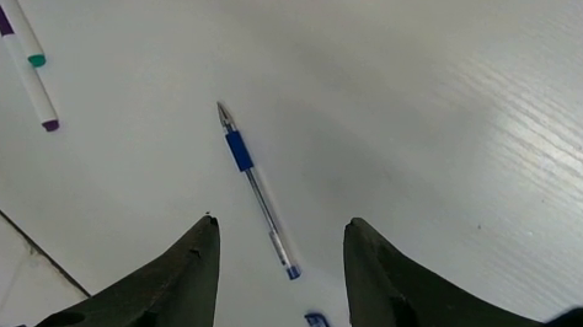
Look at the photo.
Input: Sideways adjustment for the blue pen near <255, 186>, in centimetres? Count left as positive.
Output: +2.1
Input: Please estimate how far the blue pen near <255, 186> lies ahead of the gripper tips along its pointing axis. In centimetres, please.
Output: 13.2
